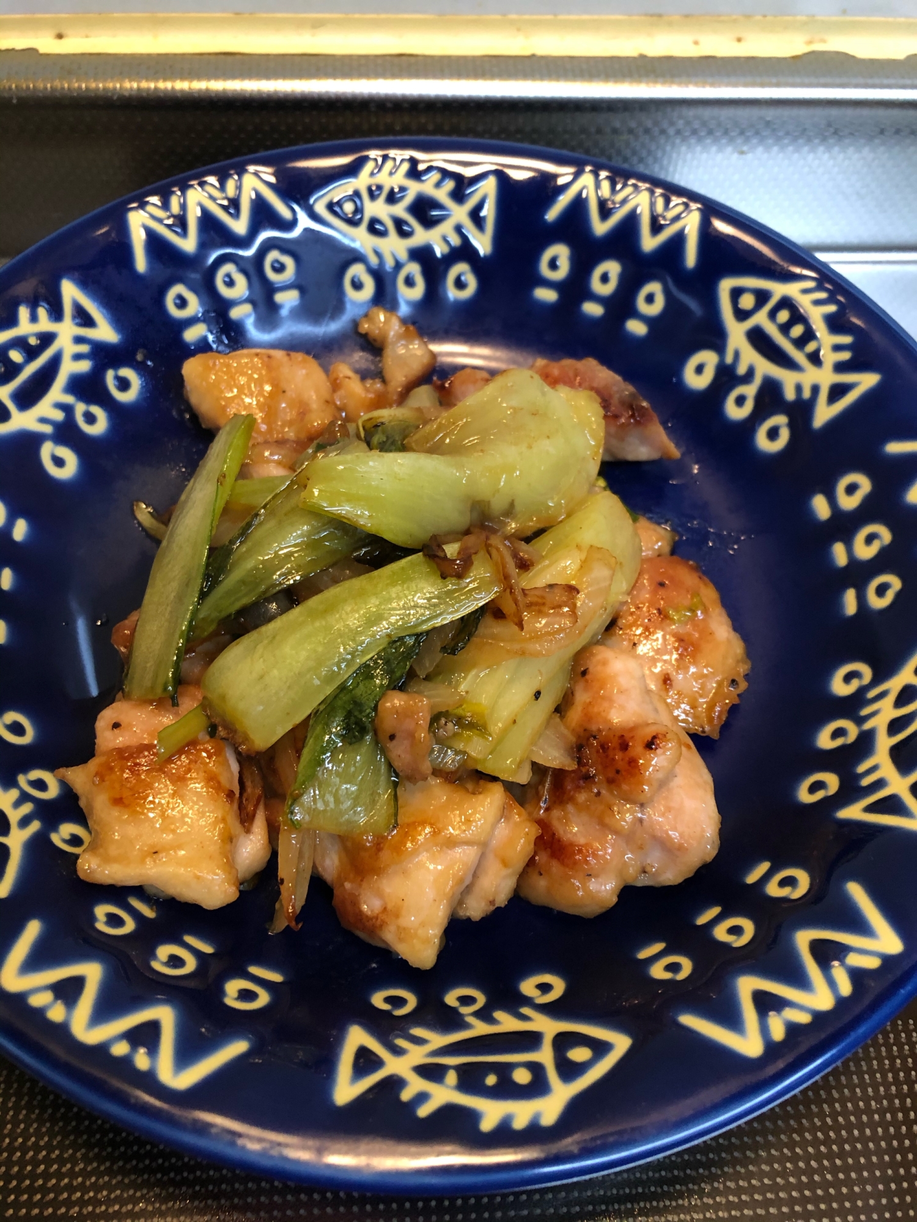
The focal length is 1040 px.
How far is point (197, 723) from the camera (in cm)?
21.8
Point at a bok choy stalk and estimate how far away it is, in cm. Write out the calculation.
Location: (471, 467)
Edges: (307, 506), (603, 430)
Apparent size = sqrt((603 - 307)^2 + (506 - 430)^2) = 306 px
Physical size ≈ 6.9 cm
Depth = focal length * physical size / apparent size = 1040 * 6.9 / 306 = 23.5 cm
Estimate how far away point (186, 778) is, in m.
0.217
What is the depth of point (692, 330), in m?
0.297
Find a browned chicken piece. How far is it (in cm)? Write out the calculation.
Location: (610, 789)
Edges: (600, 911), (637, 660)
Apparent size = sqrt((637 - 600)^2 + (911 - 660)^2) = 254 px
Physical size ≈ 5.6 cm
Depth = focal length * physical size / apparent size = 1040 * 5.6 / 254 = 22.9 cm
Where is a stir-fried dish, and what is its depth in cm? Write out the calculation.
Location: (409, 650)
Edges: (57, 772), (703, 577)
Apparent size = sqrt((703 - 57)^2 + (772 - 577)^2) = 675 px
Physical size ≈ 14.6 cm
Depth = focal length * physical size / apparent size = 1040 * 14.6 / 675 = 22.5 cm
